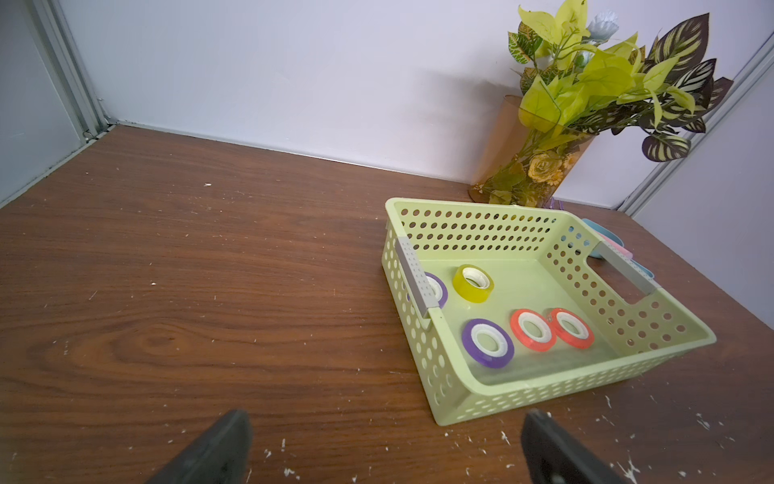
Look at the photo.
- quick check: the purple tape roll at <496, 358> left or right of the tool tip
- Right.
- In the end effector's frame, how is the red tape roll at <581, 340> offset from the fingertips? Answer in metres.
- Right 0.239 metres / down 0.143 metres / forward 0.195 metres.
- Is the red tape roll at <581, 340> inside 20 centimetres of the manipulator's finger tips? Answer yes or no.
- No.
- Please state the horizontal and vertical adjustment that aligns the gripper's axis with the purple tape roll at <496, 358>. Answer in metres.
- Right 0.112 metres / down 0.122 metres.
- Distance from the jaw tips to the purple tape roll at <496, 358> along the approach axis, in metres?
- Roughly 0.146 metres.
